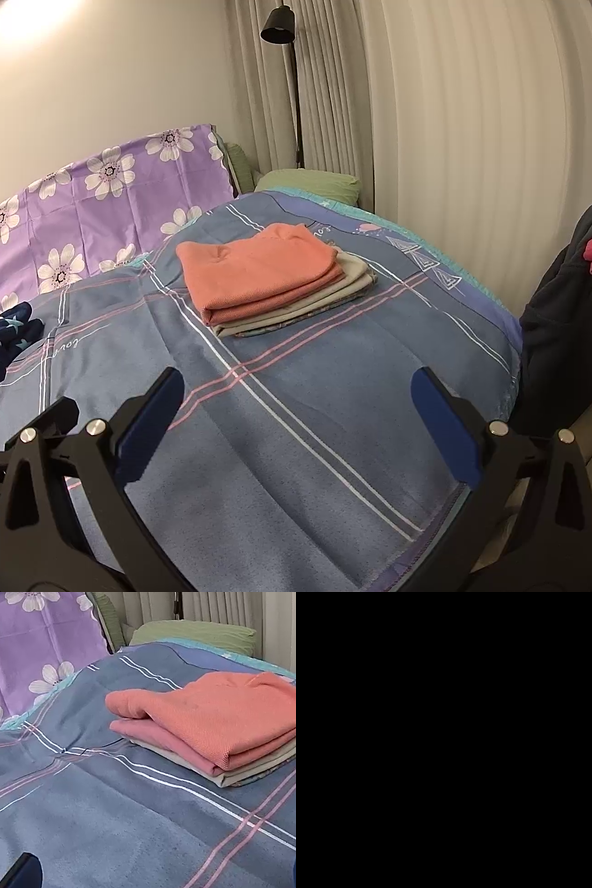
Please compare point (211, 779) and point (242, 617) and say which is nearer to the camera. point (211, 779)
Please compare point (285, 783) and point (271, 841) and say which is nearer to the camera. point (271, 841)
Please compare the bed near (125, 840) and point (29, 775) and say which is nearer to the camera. the bed near (125, 840)
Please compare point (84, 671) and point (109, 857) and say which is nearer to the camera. point (109, 857)
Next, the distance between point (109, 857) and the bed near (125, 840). 24 mm
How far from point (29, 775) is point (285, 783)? 392 mm
